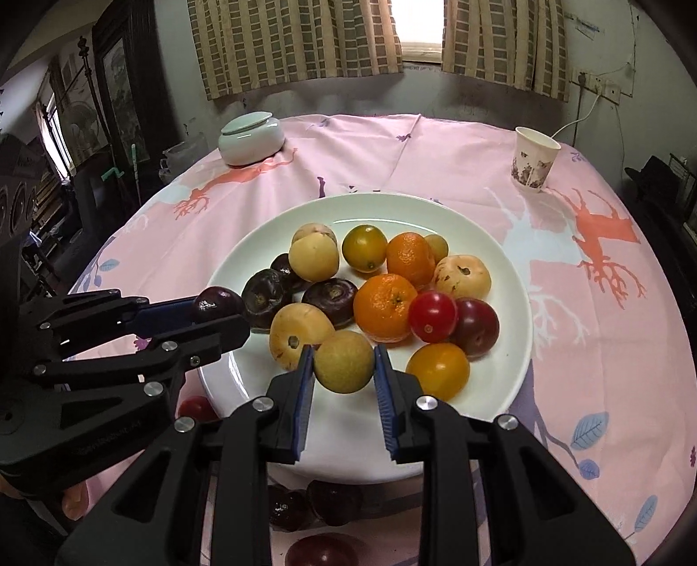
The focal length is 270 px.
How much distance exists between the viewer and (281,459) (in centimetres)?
6.3

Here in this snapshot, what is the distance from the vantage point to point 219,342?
0.114 m

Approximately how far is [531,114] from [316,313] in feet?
3.695

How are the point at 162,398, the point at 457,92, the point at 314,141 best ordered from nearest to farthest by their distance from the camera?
the point at 162,398 → the point at 314,141 → the point at 457,92

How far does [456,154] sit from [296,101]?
3.071 ft

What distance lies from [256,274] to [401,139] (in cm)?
39.1

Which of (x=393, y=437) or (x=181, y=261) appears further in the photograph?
(x=181, y=261)

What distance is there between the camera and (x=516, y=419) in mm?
63

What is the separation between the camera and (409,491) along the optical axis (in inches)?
4.96

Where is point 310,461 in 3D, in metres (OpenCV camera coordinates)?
(-0.021, 0.097, 0.123)

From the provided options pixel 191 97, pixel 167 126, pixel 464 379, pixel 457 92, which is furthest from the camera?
pixel 167 126

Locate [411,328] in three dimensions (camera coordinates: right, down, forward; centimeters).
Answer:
(3.8, 2.7, 15.7)

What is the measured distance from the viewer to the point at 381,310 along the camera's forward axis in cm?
16.9

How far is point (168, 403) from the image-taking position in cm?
6.7

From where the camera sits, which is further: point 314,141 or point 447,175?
point 314,141

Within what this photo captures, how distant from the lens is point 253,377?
181 mm

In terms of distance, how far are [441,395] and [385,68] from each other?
3.434 feet

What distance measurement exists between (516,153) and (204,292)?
1.336 ft

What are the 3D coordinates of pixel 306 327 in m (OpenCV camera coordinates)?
(-0.026, 0.027, 0.163)

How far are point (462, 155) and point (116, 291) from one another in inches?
19.02

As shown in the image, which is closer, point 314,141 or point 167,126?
point 314,141

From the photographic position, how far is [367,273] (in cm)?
23.5

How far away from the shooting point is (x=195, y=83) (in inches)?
38.45
